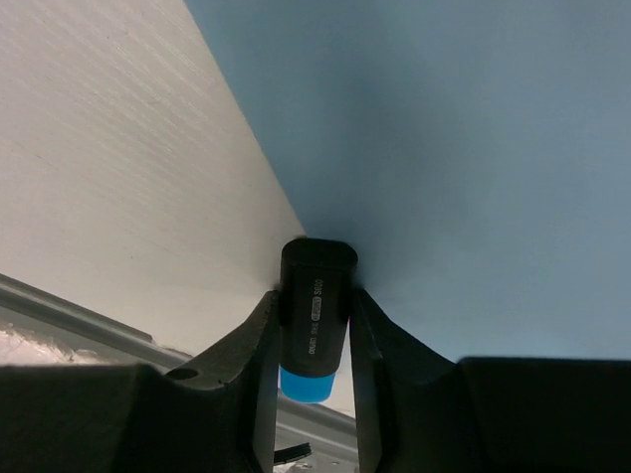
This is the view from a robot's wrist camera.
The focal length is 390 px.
Where along the depth axis is pixel x=289, y=89, counting from the camera?
1) 19.2 centimeters
2) 88.5 centimeters
3) 41.3 centimeters
4) 9.0 centimeters
Answer: 4
Estimate depth: pixel x=230, y=211.
1) 36.8 centimeters
2) 21.0 centimeters
3) 6.8 centimeters
4) 11.9 centimeters
Answer: 4
For this image, is pixel x=486, y=73 less than 4 centimeters away from the camera?
1) Yes
2) No
Answer: 2
What distance separates pixel x=391, y=11 from the camera?
1) 4.6 centimeters
2) 7.6 centimeters
Answer: 2
Estimate the true distance between pixel x=104, y=358 and pixel x=289, y=89.
1) 9.4 centimeters
2) 17.5 centimeters
3) 32.6 centimeters
4) 5.1 centimeters
Answer: 2
